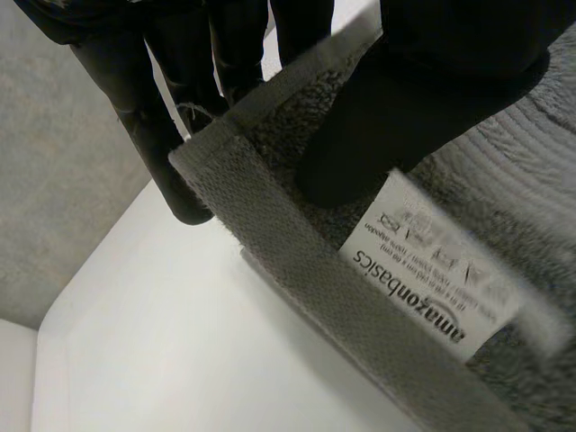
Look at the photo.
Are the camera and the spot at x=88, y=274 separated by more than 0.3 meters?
Yes.
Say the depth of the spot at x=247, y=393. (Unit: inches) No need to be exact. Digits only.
10
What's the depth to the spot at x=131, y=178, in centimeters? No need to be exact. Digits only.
60
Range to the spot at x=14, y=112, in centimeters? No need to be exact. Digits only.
49
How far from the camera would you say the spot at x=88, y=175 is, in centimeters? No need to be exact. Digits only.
56
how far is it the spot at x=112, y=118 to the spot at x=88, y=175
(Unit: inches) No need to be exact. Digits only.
4
